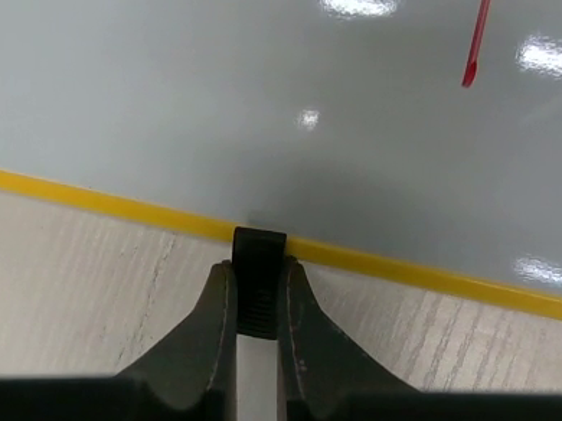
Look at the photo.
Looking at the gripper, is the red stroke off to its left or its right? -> right
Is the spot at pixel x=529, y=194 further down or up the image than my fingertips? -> up
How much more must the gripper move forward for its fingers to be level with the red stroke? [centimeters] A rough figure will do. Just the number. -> 5
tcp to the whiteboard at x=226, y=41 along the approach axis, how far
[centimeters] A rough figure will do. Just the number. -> 6
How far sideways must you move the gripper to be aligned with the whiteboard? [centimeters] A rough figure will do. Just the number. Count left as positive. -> +1
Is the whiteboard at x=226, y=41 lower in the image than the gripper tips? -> no
